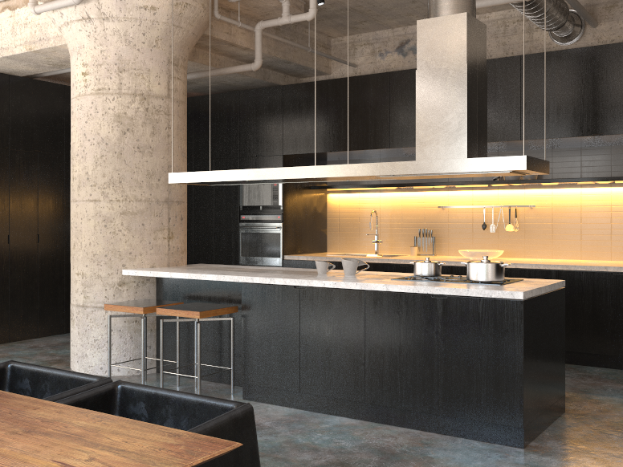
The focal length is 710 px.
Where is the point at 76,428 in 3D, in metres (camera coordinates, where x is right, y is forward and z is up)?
(-0.71, 2.16, -0.58)

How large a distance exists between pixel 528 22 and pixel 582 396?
4400mm

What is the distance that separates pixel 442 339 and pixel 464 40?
2.00 meters

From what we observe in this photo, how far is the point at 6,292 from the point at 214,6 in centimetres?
395

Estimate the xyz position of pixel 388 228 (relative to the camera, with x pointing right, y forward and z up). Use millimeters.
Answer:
(969, 8987, 67)

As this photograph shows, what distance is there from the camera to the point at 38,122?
8.31 meters

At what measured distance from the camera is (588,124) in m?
6.67

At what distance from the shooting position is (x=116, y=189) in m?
6.32

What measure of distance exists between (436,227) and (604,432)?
4237mm

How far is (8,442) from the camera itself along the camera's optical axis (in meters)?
2.02

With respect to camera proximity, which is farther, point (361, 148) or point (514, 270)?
point (361, 148)

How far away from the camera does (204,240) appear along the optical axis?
368 inches

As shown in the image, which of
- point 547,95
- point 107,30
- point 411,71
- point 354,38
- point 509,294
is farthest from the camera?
point 354,38

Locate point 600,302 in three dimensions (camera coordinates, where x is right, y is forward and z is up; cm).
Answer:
(270, 664, -64)

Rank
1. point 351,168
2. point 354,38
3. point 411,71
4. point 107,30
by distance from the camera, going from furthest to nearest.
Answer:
point 354,38, point 411,71, point 107,30, point 351,168

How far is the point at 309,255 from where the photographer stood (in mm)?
8652

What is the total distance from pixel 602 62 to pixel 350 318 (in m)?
3.67

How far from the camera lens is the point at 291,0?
24.8ft

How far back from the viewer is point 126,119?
632 cm

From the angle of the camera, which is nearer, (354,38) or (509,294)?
(509,294)

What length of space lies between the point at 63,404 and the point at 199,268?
3949mm

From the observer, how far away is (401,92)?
7.74m

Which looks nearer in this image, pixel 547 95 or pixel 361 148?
pixel 547 95
